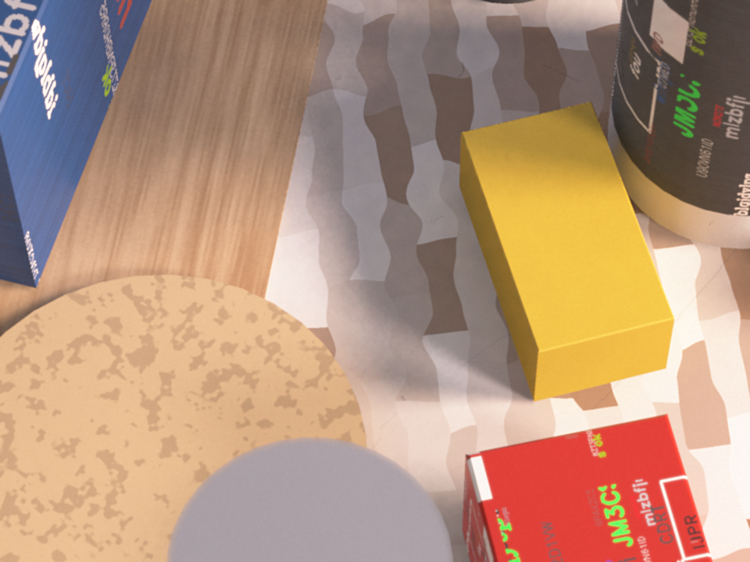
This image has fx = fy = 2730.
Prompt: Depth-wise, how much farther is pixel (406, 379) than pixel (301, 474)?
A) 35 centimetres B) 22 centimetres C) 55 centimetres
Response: A

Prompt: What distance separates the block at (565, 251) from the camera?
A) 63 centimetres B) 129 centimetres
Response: A

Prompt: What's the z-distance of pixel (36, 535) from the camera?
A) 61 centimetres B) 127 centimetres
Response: A

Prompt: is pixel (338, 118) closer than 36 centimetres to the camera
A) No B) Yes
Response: A

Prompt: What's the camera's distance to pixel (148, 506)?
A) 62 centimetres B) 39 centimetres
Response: A

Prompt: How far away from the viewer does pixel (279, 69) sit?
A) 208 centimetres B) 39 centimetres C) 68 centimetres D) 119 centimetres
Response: C

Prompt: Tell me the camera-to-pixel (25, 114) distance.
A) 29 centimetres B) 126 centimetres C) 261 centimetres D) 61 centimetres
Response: D

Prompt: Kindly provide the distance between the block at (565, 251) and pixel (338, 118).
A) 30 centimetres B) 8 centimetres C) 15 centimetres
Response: B

